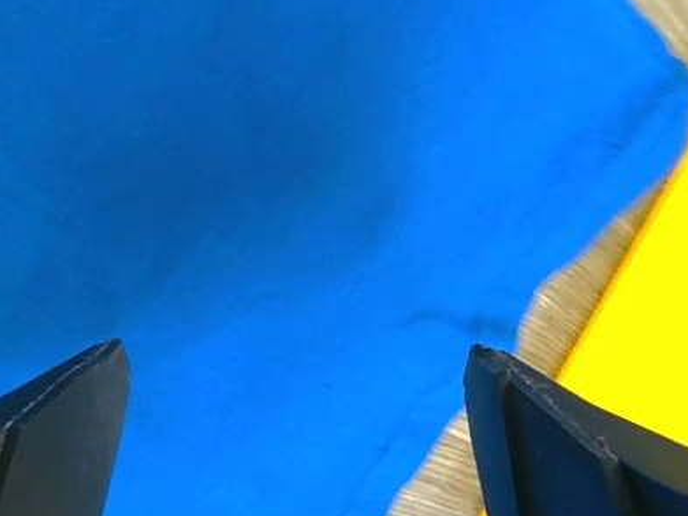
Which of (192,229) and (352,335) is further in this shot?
(352,335)

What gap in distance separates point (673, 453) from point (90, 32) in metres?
0.122

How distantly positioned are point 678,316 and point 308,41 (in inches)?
5.62

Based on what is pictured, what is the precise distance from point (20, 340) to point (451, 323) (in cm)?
12.1

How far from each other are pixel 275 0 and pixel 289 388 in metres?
0.101

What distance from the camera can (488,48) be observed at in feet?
0.582

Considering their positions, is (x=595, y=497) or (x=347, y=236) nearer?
(x=595, y=497)

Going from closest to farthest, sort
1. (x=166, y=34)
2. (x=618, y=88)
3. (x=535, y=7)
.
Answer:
(x=166, y=34)
(x=535, y=7)
(x=618, y=88)

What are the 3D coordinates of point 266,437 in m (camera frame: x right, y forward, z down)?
(-0.022, 0.195, 0.051)

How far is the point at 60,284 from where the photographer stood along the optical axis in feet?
0.488

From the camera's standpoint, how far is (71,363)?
0.127 metres

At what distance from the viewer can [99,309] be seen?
15.5cm

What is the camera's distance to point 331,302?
0.187m

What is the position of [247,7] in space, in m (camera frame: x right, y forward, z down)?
(-0.020, 0.145, -0.052)

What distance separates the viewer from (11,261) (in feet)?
0.464

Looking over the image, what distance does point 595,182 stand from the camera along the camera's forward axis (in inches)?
8.21

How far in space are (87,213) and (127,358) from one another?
3.8cm

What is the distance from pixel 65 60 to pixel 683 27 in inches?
6.86

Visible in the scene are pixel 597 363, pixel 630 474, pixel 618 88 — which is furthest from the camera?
pixel 597 363

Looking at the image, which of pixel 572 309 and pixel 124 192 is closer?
pixel 124 192

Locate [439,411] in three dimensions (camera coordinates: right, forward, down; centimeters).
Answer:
(3.1, 22.3, 5.0)

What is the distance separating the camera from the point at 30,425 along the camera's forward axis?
97 millimetres

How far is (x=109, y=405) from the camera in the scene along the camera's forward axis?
0.134 m
